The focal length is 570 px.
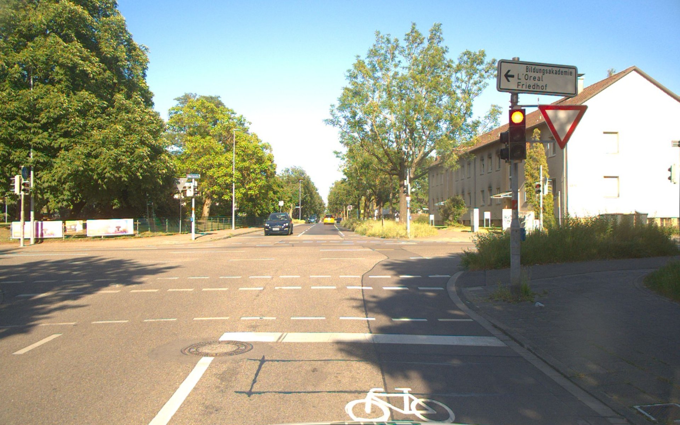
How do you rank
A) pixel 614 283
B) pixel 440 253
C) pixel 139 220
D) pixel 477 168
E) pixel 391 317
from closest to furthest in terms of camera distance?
pixel 391 317, pixel 614 283, pixel 440 253, pixel 139 220, pixel 477 168

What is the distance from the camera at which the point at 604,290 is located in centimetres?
954

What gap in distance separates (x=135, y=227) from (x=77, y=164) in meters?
8.07

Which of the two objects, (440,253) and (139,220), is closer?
(440,253)

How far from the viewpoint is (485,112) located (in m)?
37.4

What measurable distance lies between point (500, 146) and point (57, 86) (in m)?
33.8

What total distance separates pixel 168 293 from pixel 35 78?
78.1 ft

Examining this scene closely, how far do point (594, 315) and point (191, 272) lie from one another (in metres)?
9.91

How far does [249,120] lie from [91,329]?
50.7m

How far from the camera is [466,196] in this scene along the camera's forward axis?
57901 millimetres

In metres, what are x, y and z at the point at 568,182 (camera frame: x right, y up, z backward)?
(14.41, 1.60, -36.97)

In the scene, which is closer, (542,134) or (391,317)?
(391,317)

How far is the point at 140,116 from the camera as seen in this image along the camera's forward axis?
98.3ft

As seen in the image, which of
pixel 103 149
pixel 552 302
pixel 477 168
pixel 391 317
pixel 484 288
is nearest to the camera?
pixel 391 317

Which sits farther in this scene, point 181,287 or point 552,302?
point 181,287

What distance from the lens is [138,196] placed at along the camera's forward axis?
3267cm

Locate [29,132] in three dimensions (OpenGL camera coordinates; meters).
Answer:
(-15.89, 3.65, -28.79)

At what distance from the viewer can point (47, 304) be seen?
393 inches

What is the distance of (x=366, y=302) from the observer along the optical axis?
9.45 metres

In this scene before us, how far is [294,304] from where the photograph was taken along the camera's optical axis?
9340 millimetres

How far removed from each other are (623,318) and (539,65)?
4.31 meters

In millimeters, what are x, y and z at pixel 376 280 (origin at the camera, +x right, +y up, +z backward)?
(673, -1485, -12484)

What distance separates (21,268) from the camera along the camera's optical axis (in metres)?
16.7
